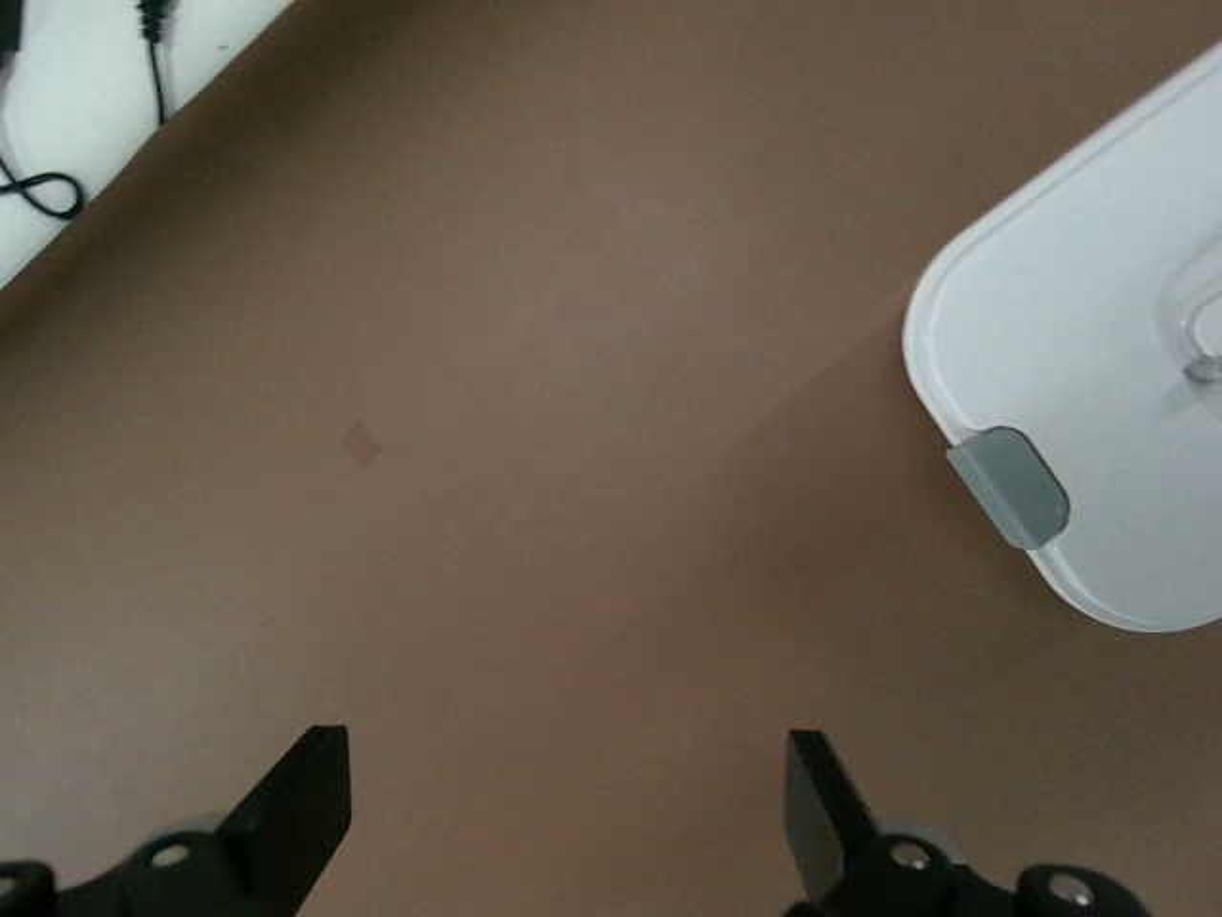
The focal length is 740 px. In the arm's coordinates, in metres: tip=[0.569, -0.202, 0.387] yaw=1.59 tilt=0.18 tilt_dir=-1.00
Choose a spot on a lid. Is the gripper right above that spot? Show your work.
Lid: pixel (1062, 329)
Where the gripper would land: (683, 457)
Error right in the picture: about 0.195 m
Error up in the picture: about 0.088 m
Picture right, in the arm's axes = (cos(yaw), sin(yaw)) = (cos(1.59), sin(1.59)) = (-0.019, 1.000)
Picture up, in the arm's axes = (-sin(yaw), cos(yaw)) = (-1.000, -0.019)
Move = error right * picture right + error up * picture up = 0.195 * (-0.019, 1.000) + 0.088 * (-1.000, -0.019) = (-0.092, 0.193) m
Target = tip + move = (0.569, -0.202) + (-0.092, 0.193) = (0.477, -0.009) m
Length of the move = sqrt((-0.092)^2 + 0.193^2) = 0.214 m
Lined up (within 0.02 m)? 0.214 >= 0.02, so no
